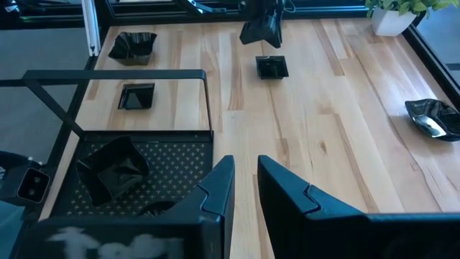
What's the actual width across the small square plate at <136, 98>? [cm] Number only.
6.2

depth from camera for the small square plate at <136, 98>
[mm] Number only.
452

